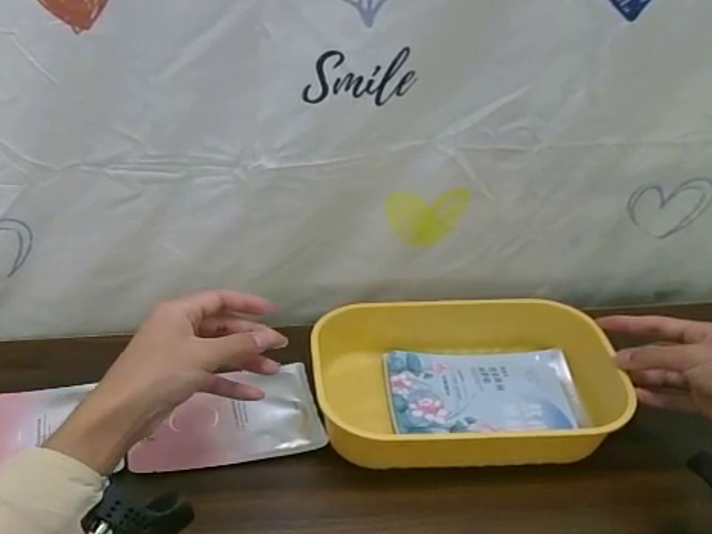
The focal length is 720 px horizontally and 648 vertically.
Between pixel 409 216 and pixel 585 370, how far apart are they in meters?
0.214

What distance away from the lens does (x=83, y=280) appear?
0.640 m

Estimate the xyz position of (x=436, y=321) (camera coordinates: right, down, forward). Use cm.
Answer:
(7.5, 5.8, 69.2)

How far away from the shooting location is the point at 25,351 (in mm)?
682

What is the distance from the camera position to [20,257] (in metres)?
0.612

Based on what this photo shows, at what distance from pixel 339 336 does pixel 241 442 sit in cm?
15.7

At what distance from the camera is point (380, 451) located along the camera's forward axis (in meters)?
0.555

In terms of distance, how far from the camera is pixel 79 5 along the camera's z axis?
1.604 ft

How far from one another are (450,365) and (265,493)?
0.212m

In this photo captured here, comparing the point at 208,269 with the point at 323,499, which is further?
the point at 208,269

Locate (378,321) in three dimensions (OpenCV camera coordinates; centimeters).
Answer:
(2.1, 5.9, 69.1)

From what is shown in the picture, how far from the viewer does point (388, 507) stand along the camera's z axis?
0.551 metres

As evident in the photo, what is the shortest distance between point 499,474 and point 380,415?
11.0 centimetres

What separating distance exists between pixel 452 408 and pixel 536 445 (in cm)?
7.6

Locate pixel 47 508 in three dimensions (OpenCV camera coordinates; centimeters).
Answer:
(-17.2, 14.9, 37.0)

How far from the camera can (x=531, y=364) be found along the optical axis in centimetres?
66.3

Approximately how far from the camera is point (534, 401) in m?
0.623

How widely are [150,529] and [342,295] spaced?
1.232 ft

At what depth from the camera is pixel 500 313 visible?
27.17 inches
